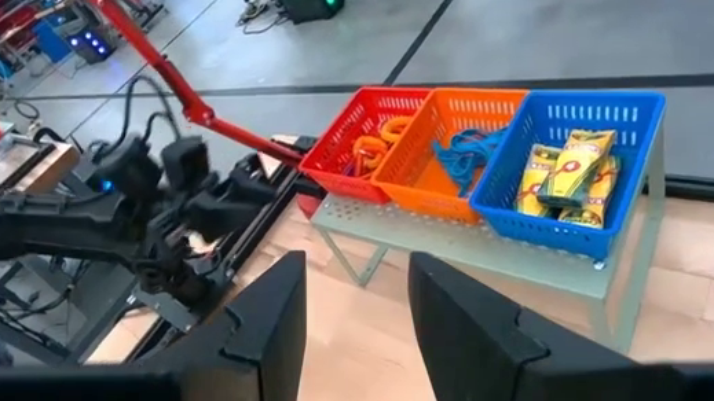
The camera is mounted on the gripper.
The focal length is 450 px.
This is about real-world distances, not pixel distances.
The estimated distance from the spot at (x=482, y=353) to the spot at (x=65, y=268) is 2.71 meters.
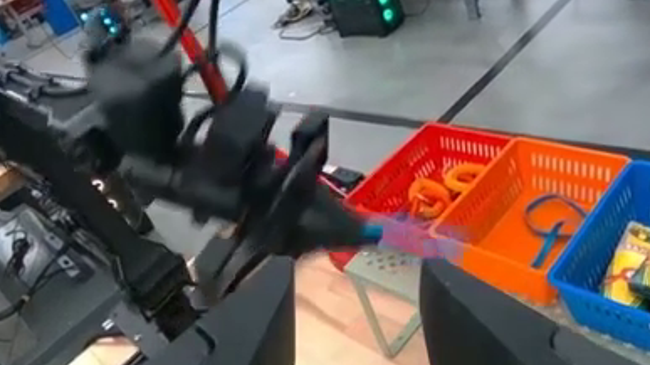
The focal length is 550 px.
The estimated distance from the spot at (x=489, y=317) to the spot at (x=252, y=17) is 5.60 meters.
